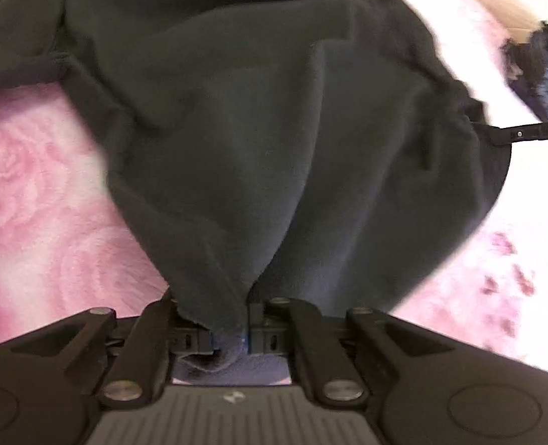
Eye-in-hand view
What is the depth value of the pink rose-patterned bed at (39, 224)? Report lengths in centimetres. Approx. 19.2cm
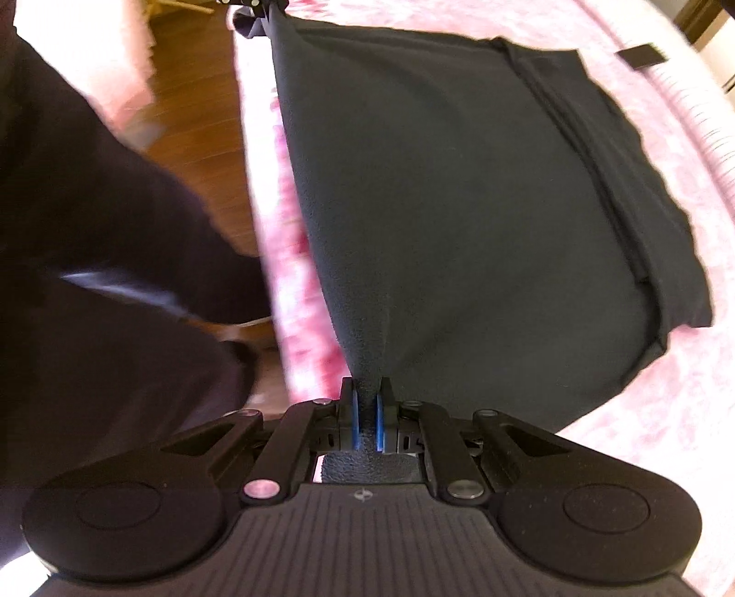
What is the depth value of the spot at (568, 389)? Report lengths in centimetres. Approx. 24.8cm
